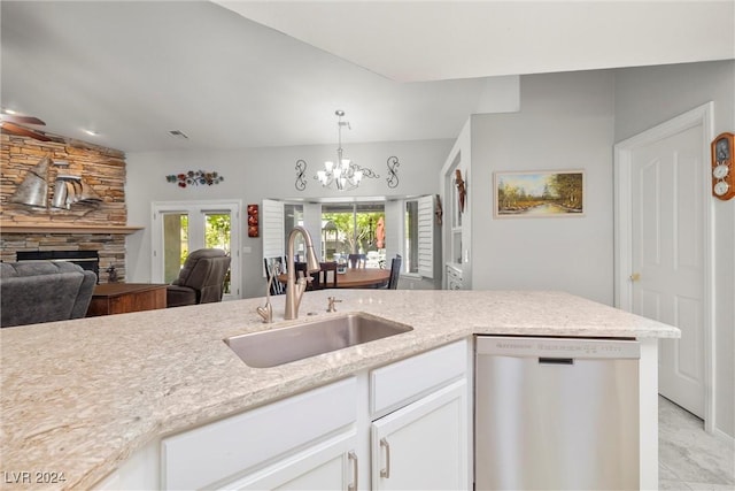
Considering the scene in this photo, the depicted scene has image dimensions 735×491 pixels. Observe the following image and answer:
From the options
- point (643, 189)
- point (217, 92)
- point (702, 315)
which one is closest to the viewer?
point (702, 315)

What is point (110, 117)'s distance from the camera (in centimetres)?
492

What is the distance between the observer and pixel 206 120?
491 centimetres

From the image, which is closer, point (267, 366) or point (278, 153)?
point (267, 366)

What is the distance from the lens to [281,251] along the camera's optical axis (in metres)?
5.93

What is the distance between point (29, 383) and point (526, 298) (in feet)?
6.66

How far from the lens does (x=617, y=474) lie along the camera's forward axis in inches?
49.9

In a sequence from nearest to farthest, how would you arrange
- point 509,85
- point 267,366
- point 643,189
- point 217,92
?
point 267,366 → point 643,189 → point 509,85 → point 217,92

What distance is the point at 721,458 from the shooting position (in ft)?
5.91

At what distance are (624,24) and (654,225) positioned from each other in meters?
1.57

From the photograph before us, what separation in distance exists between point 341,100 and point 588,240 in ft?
10.6

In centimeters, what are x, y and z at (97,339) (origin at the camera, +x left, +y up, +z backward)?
(92, -32, -112)

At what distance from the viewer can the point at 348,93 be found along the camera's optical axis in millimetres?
4105

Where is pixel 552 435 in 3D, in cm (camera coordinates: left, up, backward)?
(-72, -74, -129)

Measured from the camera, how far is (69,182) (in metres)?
5.26

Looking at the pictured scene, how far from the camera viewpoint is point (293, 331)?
133cm

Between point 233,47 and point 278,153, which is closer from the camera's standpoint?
point 233,47

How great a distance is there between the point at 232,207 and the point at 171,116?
1613mm

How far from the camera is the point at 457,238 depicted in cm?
428

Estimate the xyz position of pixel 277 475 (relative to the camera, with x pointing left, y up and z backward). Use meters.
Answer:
(0.21, -0.53, -0.76)

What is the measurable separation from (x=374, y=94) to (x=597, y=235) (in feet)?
9.50

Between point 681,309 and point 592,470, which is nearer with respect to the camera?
point 592,470

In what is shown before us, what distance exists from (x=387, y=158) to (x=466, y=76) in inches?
125
